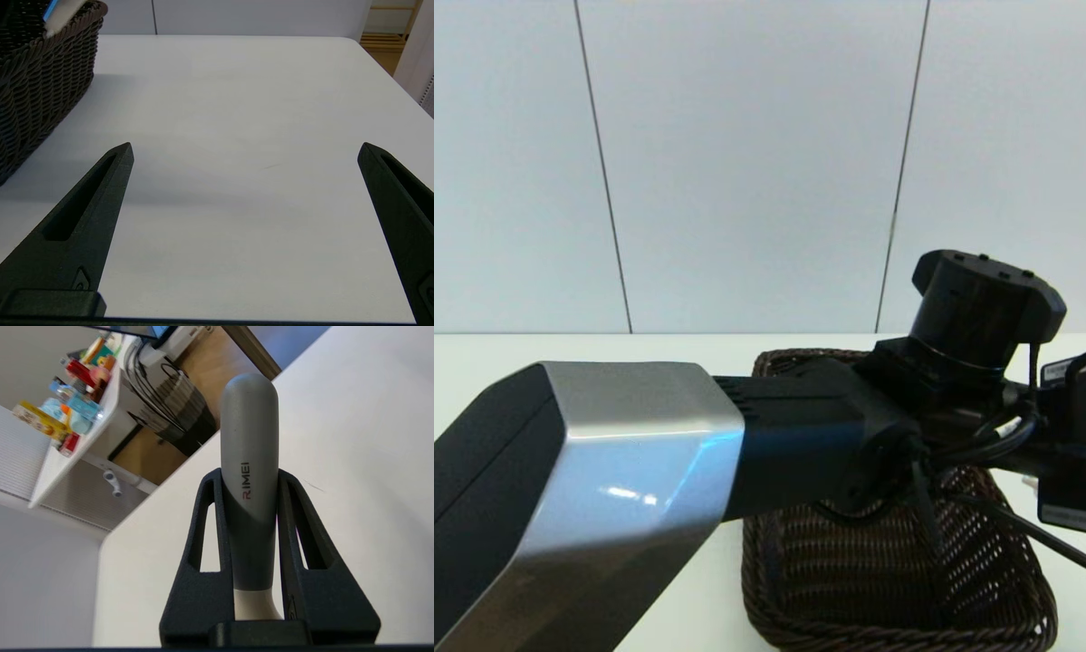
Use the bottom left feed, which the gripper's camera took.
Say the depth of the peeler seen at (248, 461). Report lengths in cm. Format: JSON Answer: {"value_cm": 10.9}
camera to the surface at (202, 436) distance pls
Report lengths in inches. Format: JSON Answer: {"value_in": 81.7}
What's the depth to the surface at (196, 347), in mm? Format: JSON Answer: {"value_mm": 3202}
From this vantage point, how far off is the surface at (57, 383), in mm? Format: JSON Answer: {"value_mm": 1139}
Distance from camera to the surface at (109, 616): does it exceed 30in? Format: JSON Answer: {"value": false}
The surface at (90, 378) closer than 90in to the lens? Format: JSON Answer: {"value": true}
